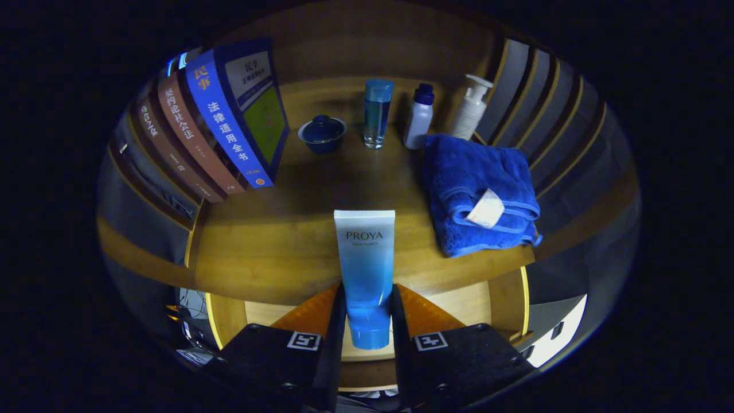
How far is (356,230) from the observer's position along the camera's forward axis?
11.1 centimetres

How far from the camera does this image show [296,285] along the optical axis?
0.188 metres

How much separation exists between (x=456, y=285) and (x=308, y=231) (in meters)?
0.200

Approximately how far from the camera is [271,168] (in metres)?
0.243

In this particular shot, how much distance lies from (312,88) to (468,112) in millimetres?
260

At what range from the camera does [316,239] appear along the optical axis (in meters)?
0.218

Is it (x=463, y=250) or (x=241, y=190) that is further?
(x=241, y=190)

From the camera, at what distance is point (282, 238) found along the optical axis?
21.5 cm

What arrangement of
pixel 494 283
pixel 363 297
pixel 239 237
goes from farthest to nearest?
1. pixel 494 283
2. pixel 239 237
3. pixel 363 297

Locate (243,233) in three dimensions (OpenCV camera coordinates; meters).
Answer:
(-0.173, 0.031, 0.212)

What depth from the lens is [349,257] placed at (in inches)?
4.53

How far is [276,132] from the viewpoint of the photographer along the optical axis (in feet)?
0.824

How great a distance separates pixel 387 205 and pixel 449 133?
0.197m

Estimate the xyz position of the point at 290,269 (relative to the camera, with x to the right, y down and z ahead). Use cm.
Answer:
(-9.5, 7.4, 19.7)

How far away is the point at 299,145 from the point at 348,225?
0.261 metres

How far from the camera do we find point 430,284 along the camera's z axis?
20.0 centimetres

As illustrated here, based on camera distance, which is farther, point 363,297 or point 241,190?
point 241,190

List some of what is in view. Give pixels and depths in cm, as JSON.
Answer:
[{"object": "wooden tabletop", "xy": [275, 241], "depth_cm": 21.2}, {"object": "folded blue towel", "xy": [479, 192], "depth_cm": 18.1}, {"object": "blue tube", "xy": [366, 269], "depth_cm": 11.7}]
